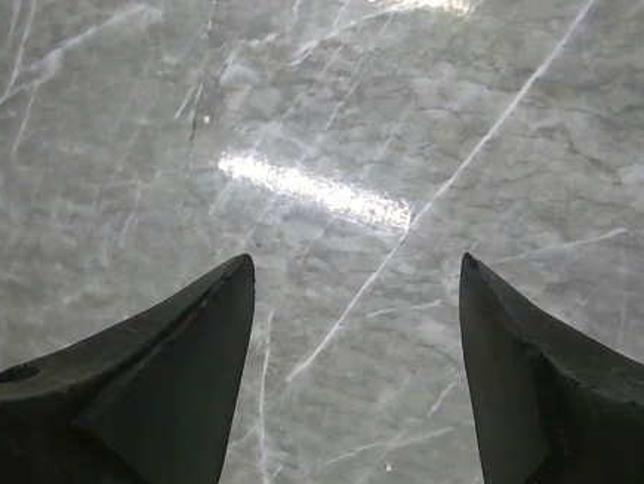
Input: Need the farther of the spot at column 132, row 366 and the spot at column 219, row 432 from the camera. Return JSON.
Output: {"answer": "spot at column 219, row 432"}
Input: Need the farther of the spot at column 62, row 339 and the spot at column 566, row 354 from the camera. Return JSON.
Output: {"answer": "spot at column 62, row 339"}
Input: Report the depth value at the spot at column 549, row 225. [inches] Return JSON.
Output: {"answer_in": 12}
